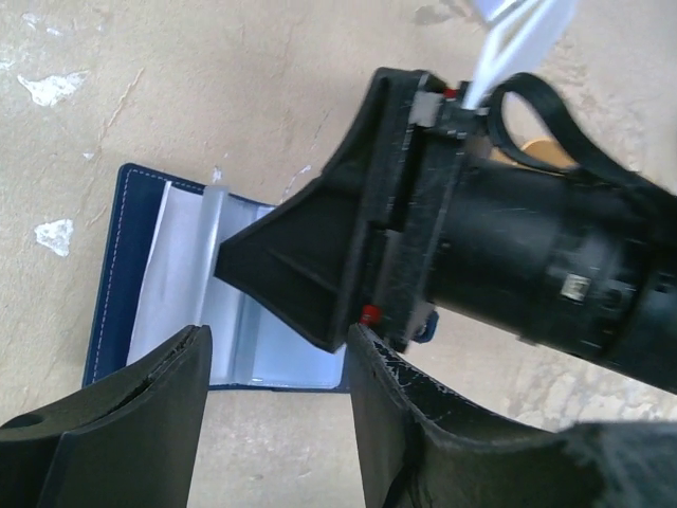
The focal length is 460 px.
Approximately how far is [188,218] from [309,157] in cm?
8.2

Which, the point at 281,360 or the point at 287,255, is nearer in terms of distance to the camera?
the point at 287,255

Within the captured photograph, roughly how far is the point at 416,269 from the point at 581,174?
56 millimetres

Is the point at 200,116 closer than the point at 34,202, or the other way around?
the point at 34,202

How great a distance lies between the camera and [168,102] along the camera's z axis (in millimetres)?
231

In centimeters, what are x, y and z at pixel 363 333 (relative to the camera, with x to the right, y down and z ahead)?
(0.7, 2.3, 13.3)

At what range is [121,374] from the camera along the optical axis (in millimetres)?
94

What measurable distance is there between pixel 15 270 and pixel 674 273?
0.804 ft

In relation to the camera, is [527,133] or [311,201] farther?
[527,133]

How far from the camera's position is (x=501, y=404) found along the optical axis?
344 millimetres

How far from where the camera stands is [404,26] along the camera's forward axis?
31.2 centimetres

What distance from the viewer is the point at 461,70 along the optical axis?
336 mm

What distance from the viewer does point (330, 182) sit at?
16.2cm

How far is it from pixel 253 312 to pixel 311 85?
14.0cm

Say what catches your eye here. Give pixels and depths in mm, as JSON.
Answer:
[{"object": "small pale tag", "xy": [574, 286], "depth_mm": 136}]

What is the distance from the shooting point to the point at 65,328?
0.203 metres

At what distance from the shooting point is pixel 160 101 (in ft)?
0.751

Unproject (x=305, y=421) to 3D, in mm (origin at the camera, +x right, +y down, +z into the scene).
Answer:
(-20, 98, 263)
